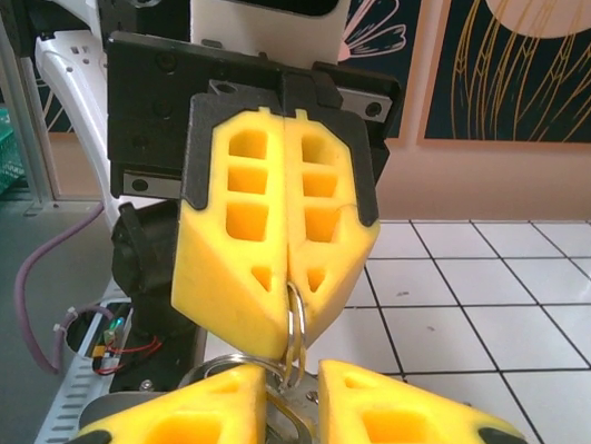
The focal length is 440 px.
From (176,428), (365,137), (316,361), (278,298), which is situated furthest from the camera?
(316,361)

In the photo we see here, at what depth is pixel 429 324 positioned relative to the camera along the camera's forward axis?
50.2 cm

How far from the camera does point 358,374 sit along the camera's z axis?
8.2cm

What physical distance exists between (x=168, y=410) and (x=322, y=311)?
0.040 m

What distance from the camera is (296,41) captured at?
145mm

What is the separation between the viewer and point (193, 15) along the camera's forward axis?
0.138 meters

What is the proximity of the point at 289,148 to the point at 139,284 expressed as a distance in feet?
1.025

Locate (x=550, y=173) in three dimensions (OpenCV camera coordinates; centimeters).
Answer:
(44.2, -8.5, 77.1)

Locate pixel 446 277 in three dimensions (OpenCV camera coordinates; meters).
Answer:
(0.199, 0.073, 0.583)

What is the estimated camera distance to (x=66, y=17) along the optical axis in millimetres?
382

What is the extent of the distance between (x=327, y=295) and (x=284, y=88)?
6.3cm

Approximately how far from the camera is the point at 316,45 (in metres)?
0.147

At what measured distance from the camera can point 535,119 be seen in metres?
0.725

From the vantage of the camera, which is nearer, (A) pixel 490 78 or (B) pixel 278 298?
(B) pixel 278 298

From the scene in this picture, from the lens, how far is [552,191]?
78.6cm

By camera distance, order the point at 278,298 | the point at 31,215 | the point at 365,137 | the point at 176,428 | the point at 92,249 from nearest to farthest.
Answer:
the point at 176,428, the point at 278,298, the point at 365,137, the point at 92,249, the point at 31,215

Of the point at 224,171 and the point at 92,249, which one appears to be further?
the point at 92,249

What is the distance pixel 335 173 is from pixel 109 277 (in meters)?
0.502

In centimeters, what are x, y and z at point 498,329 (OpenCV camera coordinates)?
(22.8, 12.2, 49.9)

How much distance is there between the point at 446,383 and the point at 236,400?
412 mm

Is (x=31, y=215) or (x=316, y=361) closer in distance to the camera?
(x=316, y=361)

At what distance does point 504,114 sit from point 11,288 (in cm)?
75.3

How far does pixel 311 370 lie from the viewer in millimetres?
437
